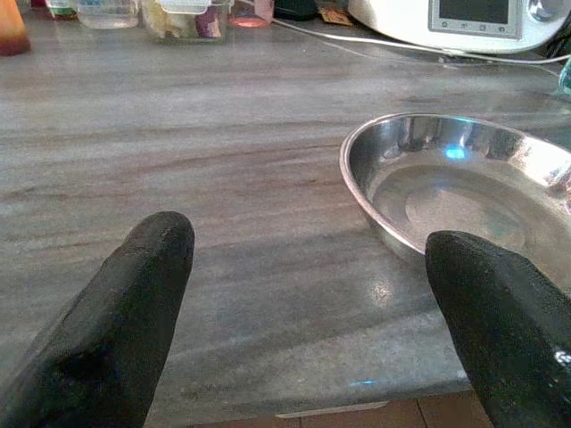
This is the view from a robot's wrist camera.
### Please tell me the depth of the point at <398, 144> as seen from the camera. I need it in millimeters. Answer in a sentence.
It's roughly 227 mm from the lens.

### What's the camera's distance to the point at <264, 251> (millimeters)? Answer in a sentence.
It's about 171 mm away.

### How far back from the lens is the bowl at pixel <464, 191> (millimeters)? Answer in a sentence.
The camera is 221 mm from the bowl at pixel <464, 191>.

### Need depth of the point at <142, 300> from the camera. I need it in millimeters. Tell me briefly.
Depth: 67 mm.

### camera to the point at <235, 338> distance pls
I need it in millimeters. Answer in a sentence.
The point at <235, 338> sits about 136 mm away.

### So how far away from us is the point at <521, 407> in this picture (millimeters)? Tell me briefly.
About 63 mm.

